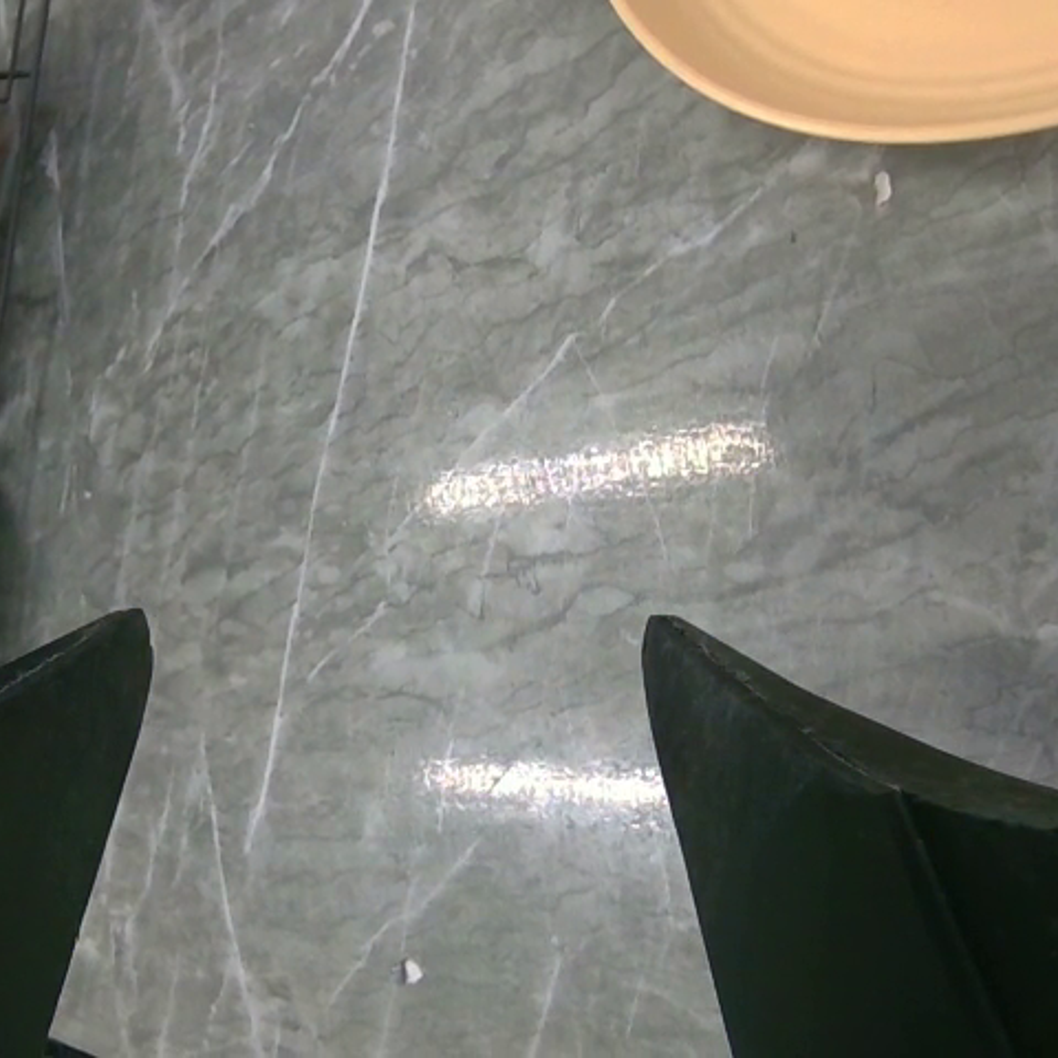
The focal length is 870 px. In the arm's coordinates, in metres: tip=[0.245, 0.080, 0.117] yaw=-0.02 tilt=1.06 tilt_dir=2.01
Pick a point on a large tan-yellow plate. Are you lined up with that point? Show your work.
Large tan-yellow plate: at (873, 71)
Where the gripper would land, going straight down: (652, 600)
Gap right in the picture ≈ 0.057 m
Gap up in the picture ≈ 0.124 m
Picture right, in the arm's axes = (cos(yaw), sin(yaw)) = (cos(-0.02), sin(-0.02)) = (1.000, -0.020)
Picture up, in the arm's axes = (-sin(yaw), cos(yaw)) = (0.020, 1.000)
Move = gap right × picture right + gap up × picture up = 0.057 × (1.000, -0.020) + 0.124 × (0.020, 1.000) = (0.059, 0.123) m
Goal = tip + move = (0.245, 0.080) + (0.059, 0.123) = (0.304, 0.203) m
Length of the move = √(0.059² + 0.123²) = 0.136 m
Lined up (within 0.02 m)? 0.136 ≥ 0.02, so no
